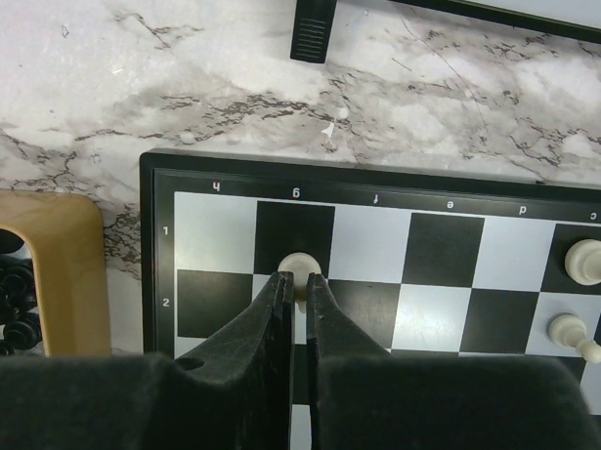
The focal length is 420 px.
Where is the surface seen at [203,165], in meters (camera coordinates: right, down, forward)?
(-0.038, -0.023, 0.168)

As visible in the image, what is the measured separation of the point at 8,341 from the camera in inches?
7.42

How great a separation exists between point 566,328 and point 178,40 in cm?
20.6

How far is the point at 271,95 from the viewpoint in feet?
0.58

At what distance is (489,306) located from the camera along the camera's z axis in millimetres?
185

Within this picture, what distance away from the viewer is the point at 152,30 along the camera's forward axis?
6.72 inches

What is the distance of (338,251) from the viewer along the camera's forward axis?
0.582 ft

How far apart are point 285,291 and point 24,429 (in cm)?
9.5

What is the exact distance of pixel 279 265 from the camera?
0.574 feet

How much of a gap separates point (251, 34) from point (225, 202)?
6.9cm

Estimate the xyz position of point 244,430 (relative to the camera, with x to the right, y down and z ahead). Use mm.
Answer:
(-8, 29, 59)

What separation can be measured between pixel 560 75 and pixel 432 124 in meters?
0.06

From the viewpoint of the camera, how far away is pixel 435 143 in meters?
0.18

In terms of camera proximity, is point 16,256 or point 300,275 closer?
point 300,275

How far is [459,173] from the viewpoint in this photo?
0.613 feet

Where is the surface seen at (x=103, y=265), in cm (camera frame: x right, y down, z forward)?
(-8.7, 1.8, 19.0)

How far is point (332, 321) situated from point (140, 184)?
0.11 m

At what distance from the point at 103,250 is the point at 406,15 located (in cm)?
16.3

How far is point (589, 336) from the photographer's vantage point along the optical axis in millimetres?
190
